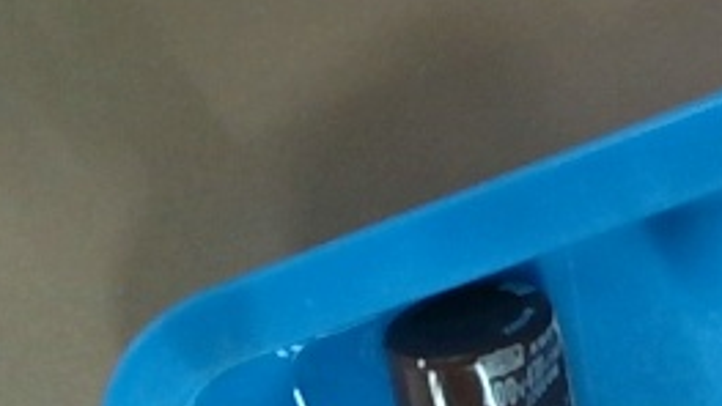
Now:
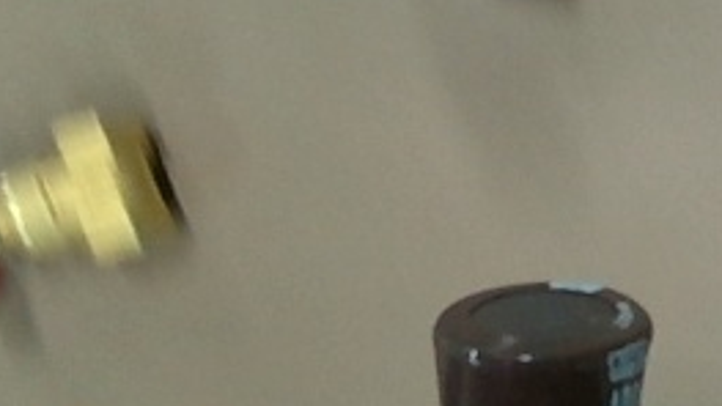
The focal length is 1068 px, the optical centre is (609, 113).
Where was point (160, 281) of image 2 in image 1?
out of view
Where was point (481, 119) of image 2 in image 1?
out of view
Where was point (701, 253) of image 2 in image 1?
out of view
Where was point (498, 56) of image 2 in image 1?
out of view
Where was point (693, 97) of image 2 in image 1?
out of view
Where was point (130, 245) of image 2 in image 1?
out of view
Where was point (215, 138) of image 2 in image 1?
out of view
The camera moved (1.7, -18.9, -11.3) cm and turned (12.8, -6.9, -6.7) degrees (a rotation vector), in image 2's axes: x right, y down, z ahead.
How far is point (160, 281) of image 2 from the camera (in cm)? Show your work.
In image 1: out of view, so can't triangulate
Estimated depth ≈ 31.4 cm
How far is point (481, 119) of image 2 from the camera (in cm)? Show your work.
In image 1: out of view, so can't triangulate
Estimated depth ≈ 29.3 cm
